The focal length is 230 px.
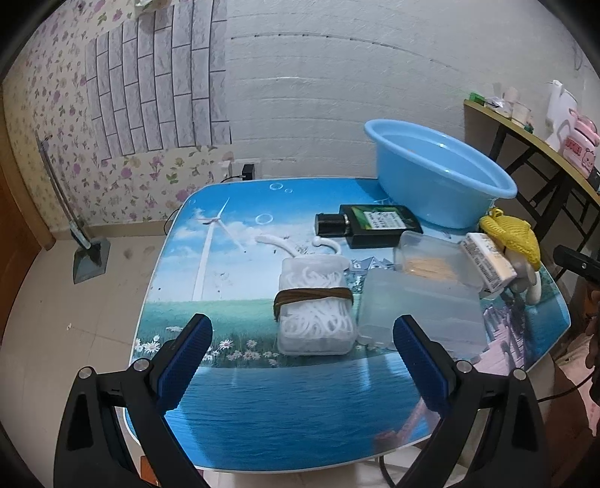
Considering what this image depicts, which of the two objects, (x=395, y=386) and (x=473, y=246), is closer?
(x=395, y=386)

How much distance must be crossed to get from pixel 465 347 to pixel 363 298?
0.305 feet

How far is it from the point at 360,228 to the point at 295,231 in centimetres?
7.4

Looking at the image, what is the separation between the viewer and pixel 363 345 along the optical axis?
6.51 inches

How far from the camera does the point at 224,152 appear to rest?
77.3 centimetres

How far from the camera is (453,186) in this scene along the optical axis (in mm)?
211

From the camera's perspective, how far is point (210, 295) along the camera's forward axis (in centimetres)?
19.5

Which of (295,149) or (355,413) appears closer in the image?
(355,413)

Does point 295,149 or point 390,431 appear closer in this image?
point 390,431

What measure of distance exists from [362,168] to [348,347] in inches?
32.62

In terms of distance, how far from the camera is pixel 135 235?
101.1cm

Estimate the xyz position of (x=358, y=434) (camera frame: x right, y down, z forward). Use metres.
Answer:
(0.038, 0.124, 0.116)

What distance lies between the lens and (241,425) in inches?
4.68

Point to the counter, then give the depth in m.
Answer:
(263, 413), 0.127 m

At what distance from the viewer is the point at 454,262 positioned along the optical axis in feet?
0.637

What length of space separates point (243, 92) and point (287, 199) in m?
0.576

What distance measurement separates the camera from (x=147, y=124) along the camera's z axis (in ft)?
2.084

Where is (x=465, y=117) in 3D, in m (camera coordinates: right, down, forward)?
(0.666, -0.545, 0.641)
